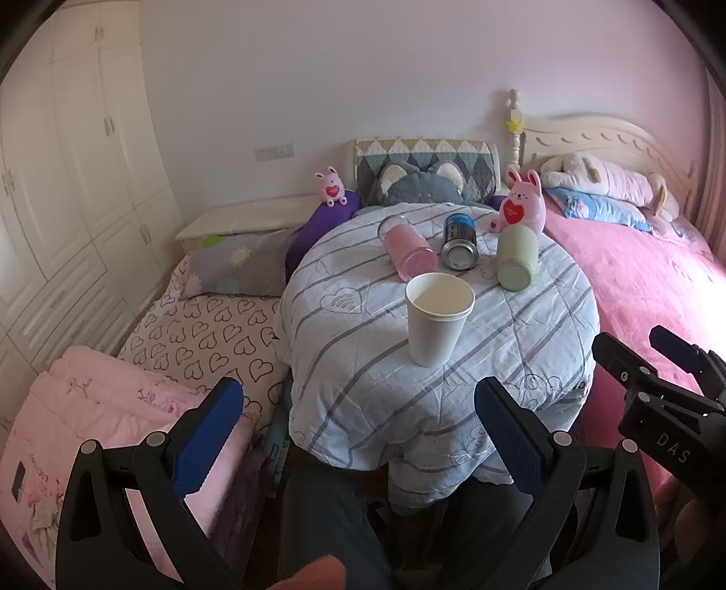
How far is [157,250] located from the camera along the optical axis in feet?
5.342

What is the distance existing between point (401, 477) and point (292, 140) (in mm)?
1591

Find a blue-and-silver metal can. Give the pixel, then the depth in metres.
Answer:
(459, 241), 0.426 metres

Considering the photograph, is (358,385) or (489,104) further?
(489,104)

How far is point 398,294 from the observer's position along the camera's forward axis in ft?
1.381

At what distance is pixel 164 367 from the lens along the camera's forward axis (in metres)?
0.900

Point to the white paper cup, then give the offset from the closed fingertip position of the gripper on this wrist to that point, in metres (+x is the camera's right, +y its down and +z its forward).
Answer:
(438,325), offset (0.079, -0.009, 0.131)

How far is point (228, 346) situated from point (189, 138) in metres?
1.469

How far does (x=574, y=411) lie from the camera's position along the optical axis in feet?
0.959

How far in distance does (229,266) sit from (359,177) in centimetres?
73.2

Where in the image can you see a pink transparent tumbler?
(409, 250)

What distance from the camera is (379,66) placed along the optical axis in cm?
102.2

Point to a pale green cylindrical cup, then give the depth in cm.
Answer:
(517,261), 36.5 cm

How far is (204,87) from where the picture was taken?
116.0 cm

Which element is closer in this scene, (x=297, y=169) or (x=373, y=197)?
(x=373, y=197)

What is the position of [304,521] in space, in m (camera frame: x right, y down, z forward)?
(-0.082, 0.351, 0.333)

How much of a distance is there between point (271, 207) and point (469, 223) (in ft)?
4.347

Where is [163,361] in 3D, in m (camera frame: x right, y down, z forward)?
(-0.788, 0.256, 0.923)

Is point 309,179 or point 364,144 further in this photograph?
point 309,179

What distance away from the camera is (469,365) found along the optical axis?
30.9 centimetres

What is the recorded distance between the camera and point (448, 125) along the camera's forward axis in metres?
1.166

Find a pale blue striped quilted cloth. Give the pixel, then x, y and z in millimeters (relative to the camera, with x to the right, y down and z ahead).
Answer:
(363, 363), at (9, 79, 334)
